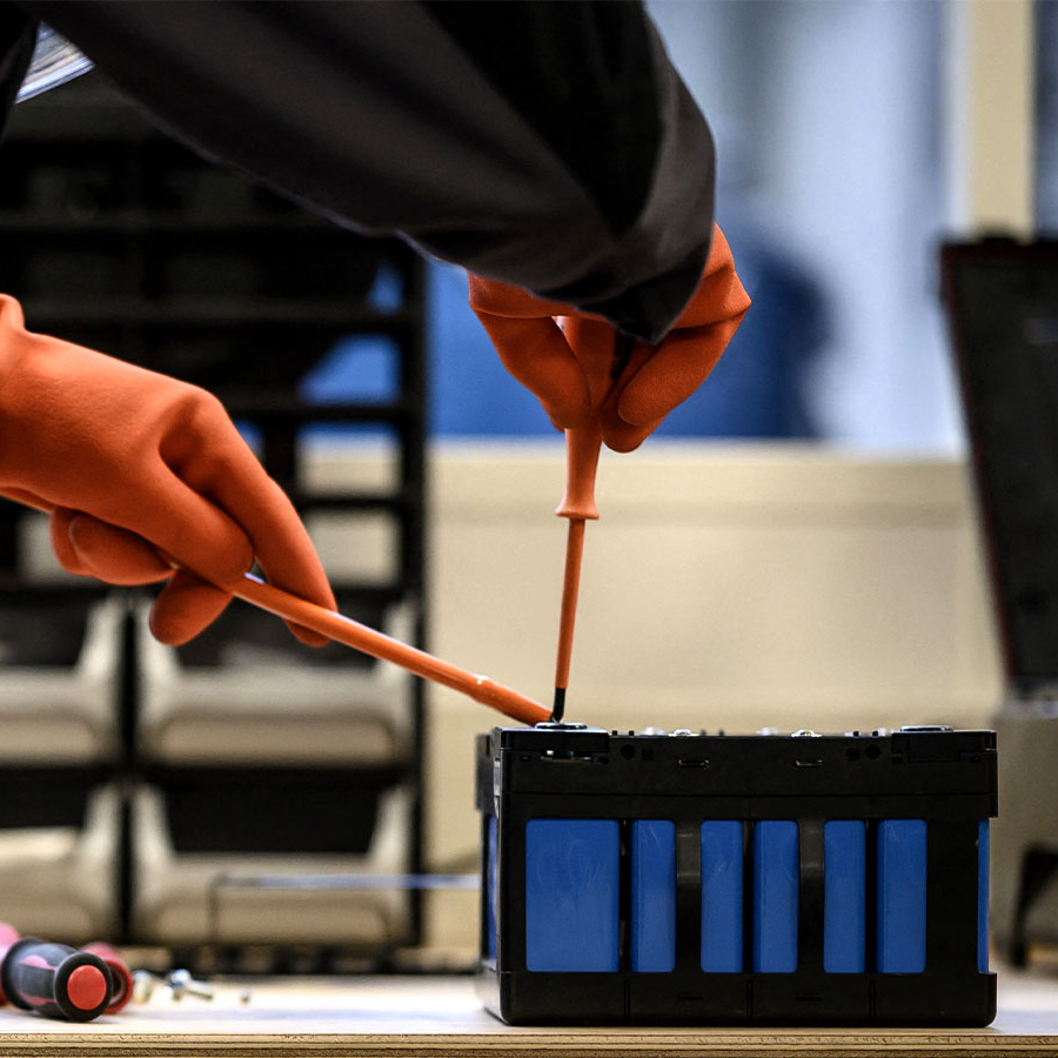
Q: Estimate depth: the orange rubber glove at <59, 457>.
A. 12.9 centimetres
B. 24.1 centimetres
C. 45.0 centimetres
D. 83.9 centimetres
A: D.
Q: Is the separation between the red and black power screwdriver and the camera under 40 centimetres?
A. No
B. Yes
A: A.
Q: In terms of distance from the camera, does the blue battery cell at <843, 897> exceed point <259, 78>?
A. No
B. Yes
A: B.
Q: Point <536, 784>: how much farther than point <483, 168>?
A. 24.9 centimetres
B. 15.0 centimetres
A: A.
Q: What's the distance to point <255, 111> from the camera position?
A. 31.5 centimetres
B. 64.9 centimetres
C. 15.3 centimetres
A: B.
